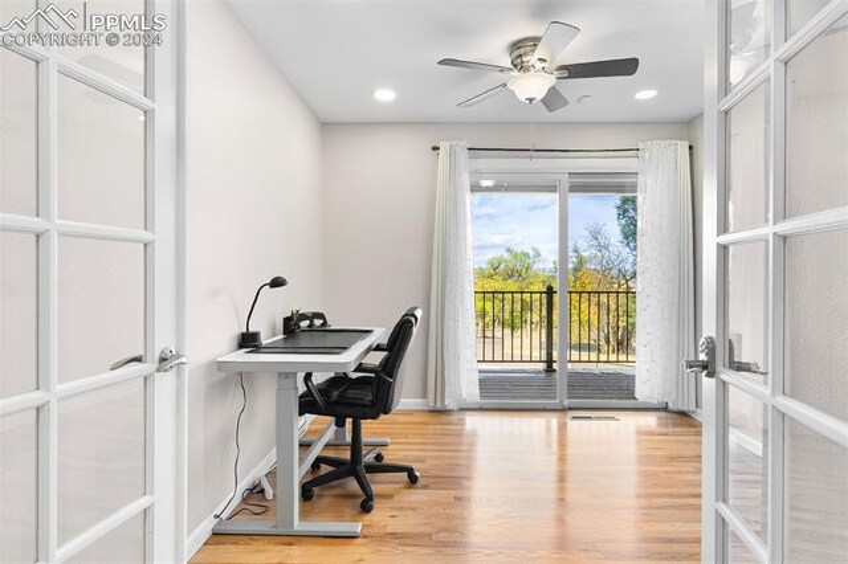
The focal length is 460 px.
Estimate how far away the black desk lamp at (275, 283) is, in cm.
257.6
